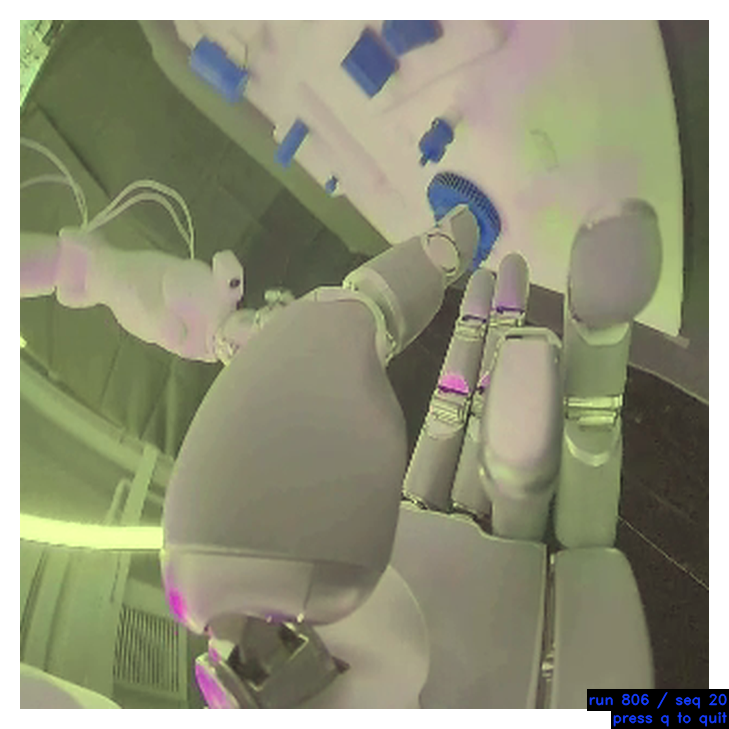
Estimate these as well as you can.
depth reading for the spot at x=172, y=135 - 38.2 in
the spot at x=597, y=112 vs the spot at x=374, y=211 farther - the spot at x=374, y=211
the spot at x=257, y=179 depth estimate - 44.9 in
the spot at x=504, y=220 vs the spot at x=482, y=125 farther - the spot at x=504, y=220
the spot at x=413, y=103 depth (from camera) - 5.7 in
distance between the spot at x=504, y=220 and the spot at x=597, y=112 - 4.2 in
